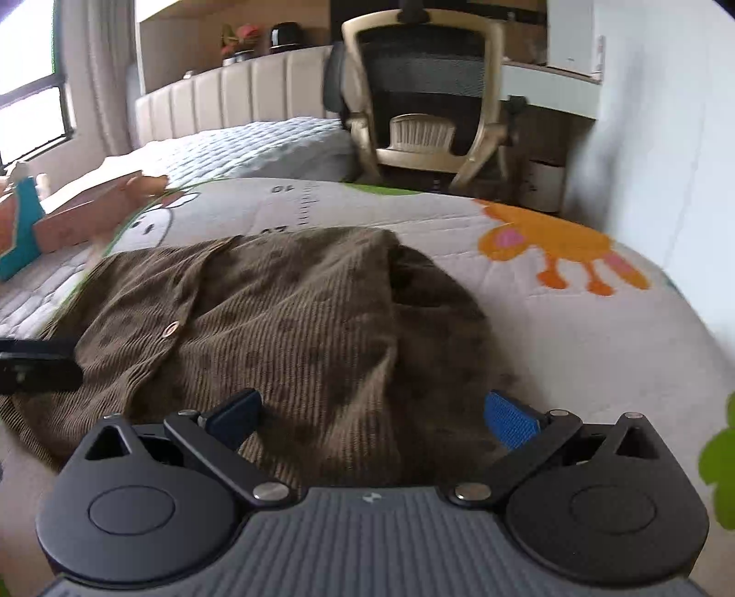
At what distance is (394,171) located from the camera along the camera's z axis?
1.016 m

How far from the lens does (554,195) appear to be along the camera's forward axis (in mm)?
1565

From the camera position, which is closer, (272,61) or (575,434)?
(575,434)

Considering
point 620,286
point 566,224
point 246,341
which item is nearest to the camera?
point 246,341

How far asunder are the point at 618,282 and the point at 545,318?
0.111 m

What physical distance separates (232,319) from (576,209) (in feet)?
5.296

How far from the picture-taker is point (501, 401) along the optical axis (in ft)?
0.378

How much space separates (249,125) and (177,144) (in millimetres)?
351

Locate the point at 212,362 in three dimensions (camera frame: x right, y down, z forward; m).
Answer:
(-0.083, 0.024, 0.163)

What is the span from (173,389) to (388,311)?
122 mm

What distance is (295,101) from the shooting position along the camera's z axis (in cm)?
124.6

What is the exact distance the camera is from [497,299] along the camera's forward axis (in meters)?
0.253

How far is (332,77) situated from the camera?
0.871 m

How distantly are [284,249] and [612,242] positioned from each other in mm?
343

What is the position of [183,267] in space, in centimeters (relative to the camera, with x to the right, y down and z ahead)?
(-13.4, -3.4, 21.6)

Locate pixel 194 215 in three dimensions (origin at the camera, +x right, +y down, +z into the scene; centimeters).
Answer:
(-22.9, -12.8, 38.6)

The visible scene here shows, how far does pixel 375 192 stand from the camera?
39.1cm

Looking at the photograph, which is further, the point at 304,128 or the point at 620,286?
the point at 304,128

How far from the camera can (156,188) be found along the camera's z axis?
0.536m

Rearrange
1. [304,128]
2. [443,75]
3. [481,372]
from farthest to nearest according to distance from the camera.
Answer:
[304,128], [443,75], [481,372]

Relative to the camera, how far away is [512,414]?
0.105 metres

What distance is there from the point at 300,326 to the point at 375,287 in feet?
0.158

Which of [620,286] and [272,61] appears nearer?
[620,286]
